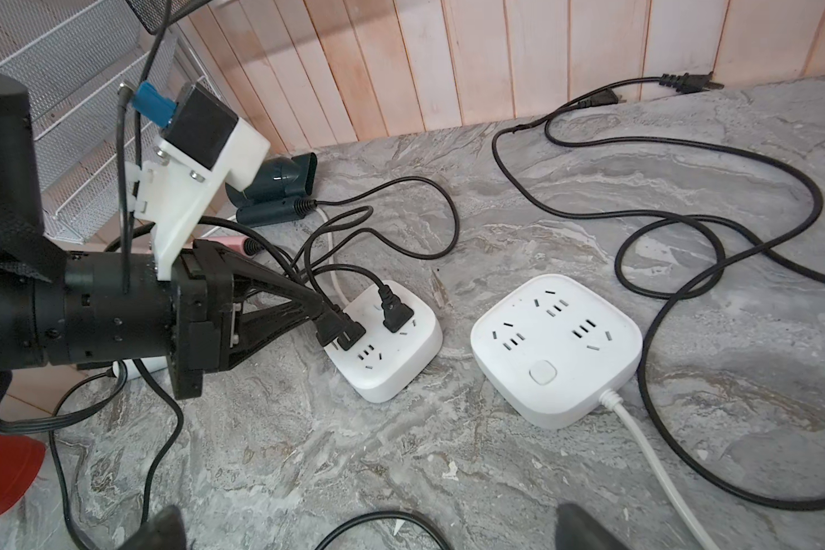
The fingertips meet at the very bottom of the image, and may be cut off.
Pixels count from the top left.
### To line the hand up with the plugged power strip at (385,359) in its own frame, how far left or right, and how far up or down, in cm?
It's 0.8 centimeters right and 9.4 centimeters down.

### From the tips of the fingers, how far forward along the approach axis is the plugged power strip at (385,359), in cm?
21.9 centimeters ahead.

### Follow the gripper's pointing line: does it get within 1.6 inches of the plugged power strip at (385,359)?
no

